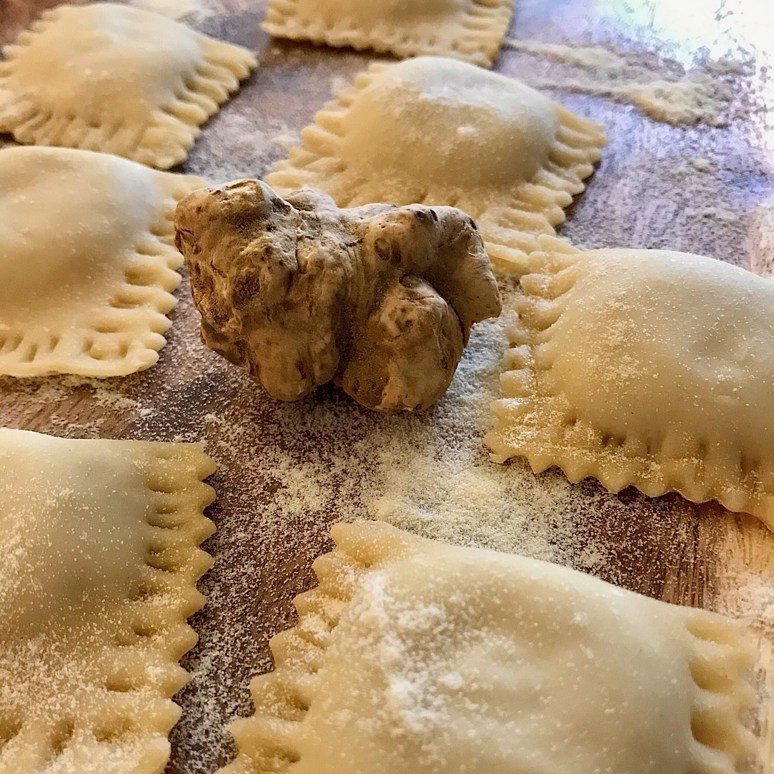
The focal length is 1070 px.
how big is the white truffle lengthwise
Roughly is fine. -> 5cm.
Length of the straight line joining the white truffle seen at 335,292 and the square ravioli seen at 450,149? Roughly is fine. -> 5cm.
distance camera the white truffle
Roughly is fine. -> 16cm.
